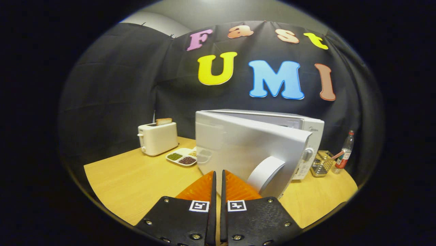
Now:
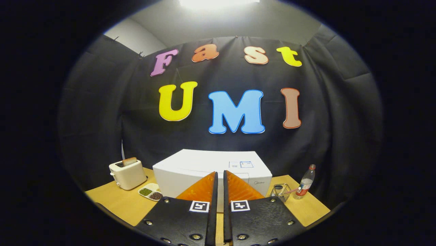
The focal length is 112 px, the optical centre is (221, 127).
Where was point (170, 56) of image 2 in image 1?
[205, 34]
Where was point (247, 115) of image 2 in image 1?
[286, 82]
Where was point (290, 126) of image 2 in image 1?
[326, 97]
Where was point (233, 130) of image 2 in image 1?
[274, 94]
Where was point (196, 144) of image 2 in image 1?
[237, 107]
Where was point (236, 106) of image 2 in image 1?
[276, 73]
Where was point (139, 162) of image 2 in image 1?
[174, 123]
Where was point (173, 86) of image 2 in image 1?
[213, 56]
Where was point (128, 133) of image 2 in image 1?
[162, 102]
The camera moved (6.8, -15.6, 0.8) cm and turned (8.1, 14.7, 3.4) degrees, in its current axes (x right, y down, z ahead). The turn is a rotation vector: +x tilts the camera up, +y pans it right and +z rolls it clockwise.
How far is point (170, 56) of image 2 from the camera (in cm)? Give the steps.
In image 1: (205, 34)
Lens distortion: too large to triangulate
Depth by eye ≈ 73.0 cm
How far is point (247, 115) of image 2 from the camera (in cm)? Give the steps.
In image 1: (286, 82)
Lens distortion: too large to triangulate
Depth by eye ≈ 61.8 cm
